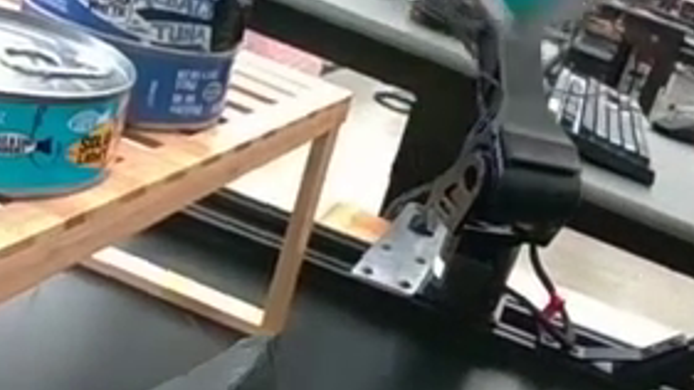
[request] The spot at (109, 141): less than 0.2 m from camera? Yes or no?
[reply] No
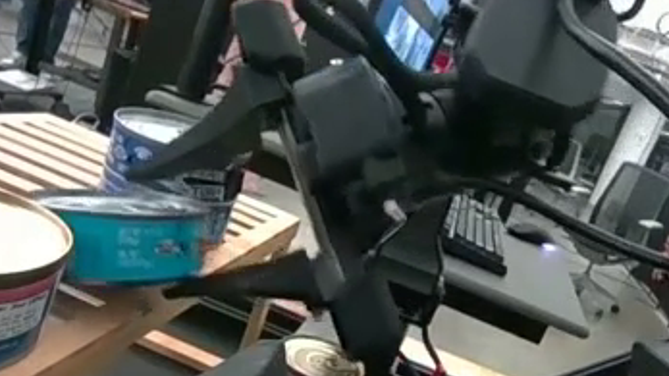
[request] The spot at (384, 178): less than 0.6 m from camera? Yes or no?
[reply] Yes
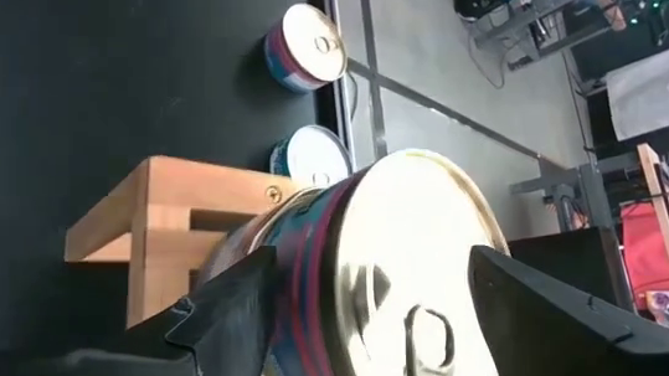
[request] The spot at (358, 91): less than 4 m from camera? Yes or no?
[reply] Yes
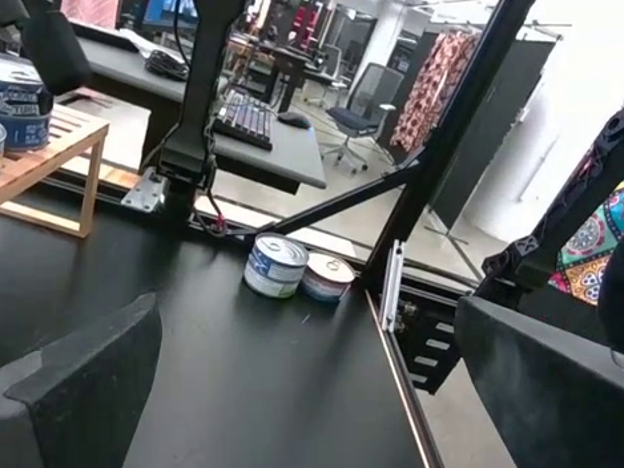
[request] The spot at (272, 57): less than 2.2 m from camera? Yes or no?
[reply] No
